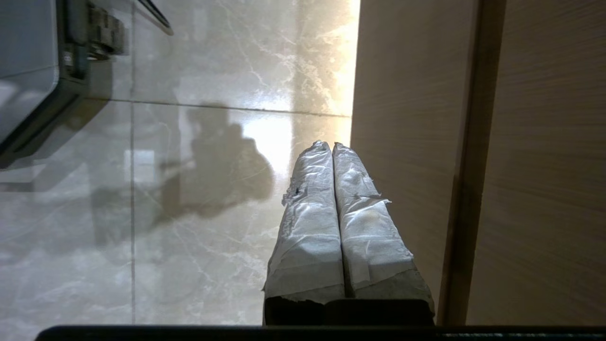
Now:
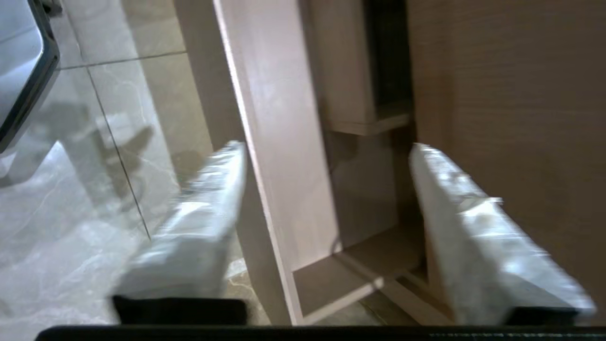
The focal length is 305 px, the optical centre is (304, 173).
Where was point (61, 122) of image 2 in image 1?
[92, 146]
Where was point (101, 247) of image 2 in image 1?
[85, 274]
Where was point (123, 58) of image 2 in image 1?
[166, 101]
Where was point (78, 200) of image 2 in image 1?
[81, 222]
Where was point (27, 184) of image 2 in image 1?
[44, 195]
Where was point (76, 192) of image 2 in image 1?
[82, 214]
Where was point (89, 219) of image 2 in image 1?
[85, 244]
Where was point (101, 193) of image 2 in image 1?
[104, 221]
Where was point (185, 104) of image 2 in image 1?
[211, 157]
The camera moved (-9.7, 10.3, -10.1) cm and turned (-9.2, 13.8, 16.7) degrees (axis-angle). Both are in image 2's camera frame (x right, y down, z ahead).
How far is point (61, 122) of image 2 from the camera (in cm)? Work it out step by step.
Same point in image 1: (92, 146)
Lens distortion: small
Without the rotation = (92, 146) rotated by (9.2, -13.8, -16.7) degrees = (-51, 175)
Parallax in x = -51 - 61 = -112 px
Pixels from centre = -51 - 304 = -355 px
Depth = (focal length · move right - pixels from centre · move ahead) / parallax = (305 · (-9.7) - (-355) · (-10.1)) / (-112) = (-2958.5 - 3585.5) / (-112) = -6544 / (-112) = 58.4 cm
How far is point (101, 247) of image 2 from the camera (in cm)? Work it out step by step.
Same point in image 1: (85, 274)
Lens distortion: small
Without the rotation = (85, 274) rotated by (9.2, -13.8, -16.7) degrees = (11, 316)
Parallax in x = 11 - 101 = -90 px
Pixels from centre = 11 - 304 = -293 px
Depth = (focal length · move right - pixels from centre · move ahead) / parallax = (305 · (-9.7) - (-293) · (-10.1)) / (-90) = (-2958.5 - 2959.3) / (-90) = -5917.8 / (-90) = 65.8 cm
